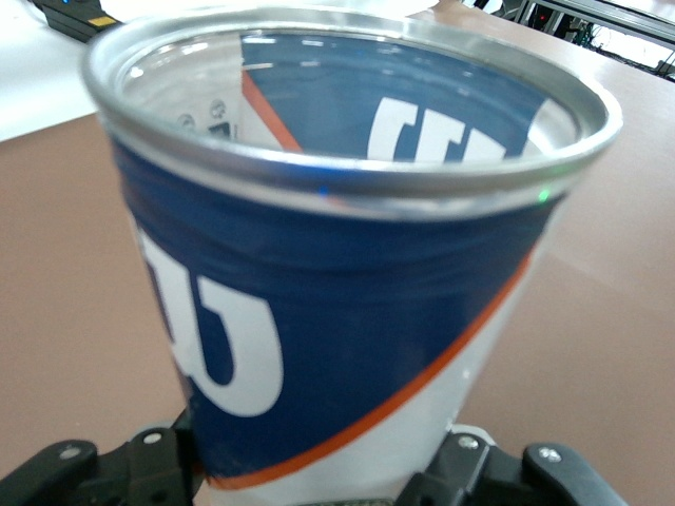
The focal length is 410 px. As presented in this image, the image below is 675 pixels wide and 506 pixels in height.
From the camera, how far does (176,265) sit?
0.083 metres

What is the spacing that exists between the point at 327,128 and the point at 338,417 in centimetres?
10.1

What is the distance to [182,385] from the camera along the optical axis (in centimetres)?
10.4

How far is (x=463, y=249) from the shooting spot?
0.085m

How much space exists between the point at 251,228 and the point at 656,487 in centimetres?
34.1

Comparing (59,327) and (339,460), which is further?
(59,327)

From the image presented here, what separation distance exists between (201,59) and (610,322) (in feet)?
1.306

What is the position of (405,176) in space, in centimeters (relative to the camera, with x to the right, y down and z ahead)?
(1.1, -1.4, 7.0)

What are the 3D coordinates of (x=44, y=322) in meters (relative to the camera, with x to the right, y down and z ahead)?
(-0.204, 0.044, 0.278)

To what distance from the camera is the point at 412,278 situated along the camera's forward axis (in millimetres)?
81

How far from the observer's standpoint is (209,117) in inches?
4.96

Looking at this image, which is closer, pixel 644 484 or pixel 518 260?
pixel 518 260

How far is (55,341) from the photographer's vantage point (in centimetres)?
27.1

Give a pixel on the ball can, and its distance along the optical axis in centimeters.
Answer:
(349, 265), 7.5 centimeters

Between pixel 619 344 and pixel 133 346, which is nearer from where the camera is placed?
pixel 133 346

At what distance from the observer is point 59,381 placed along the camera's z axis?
10.00 inches

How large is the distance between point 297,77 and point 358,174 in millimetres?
87

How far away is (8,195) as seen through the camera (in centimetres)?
35.2
